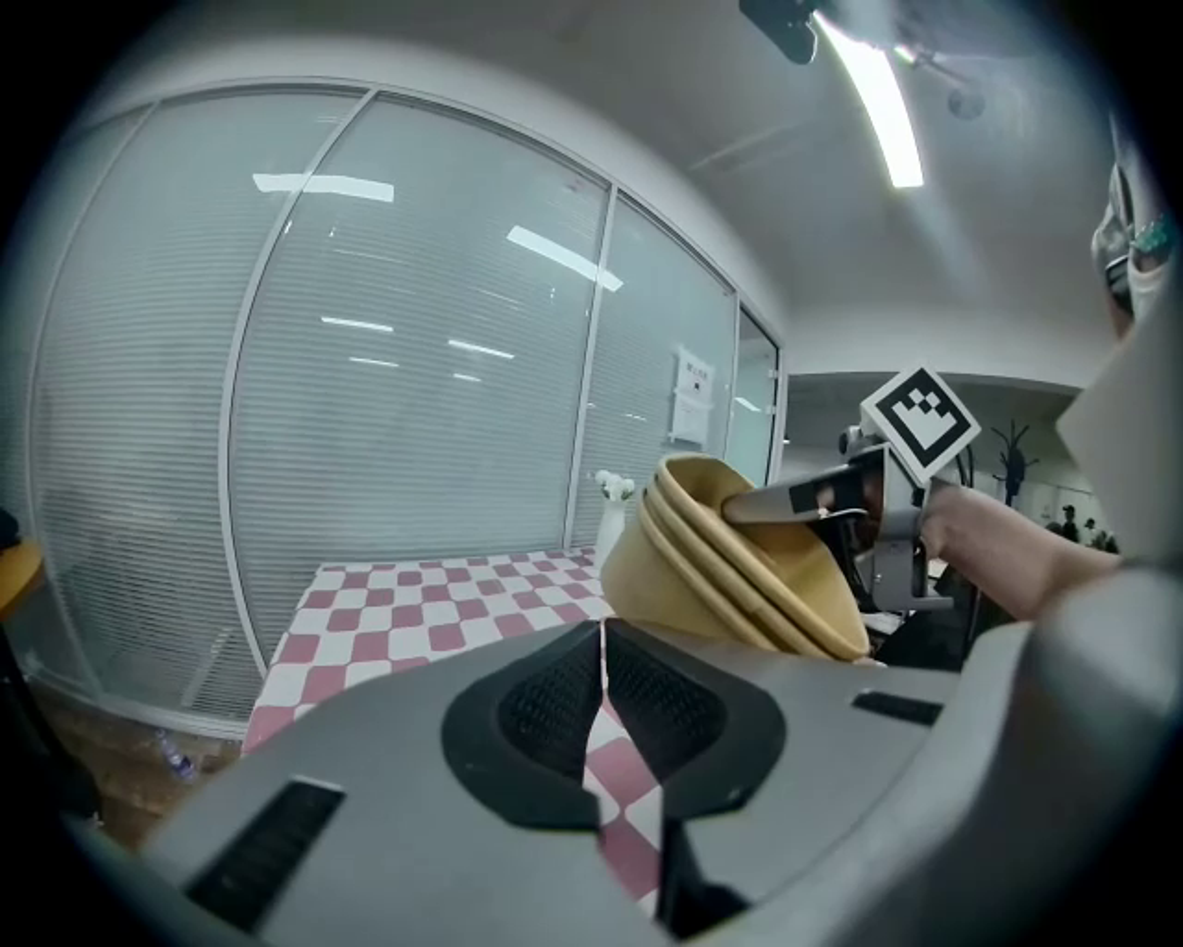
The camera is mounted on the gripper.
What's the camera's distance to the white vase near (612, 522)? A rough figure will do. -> 86 centimetres
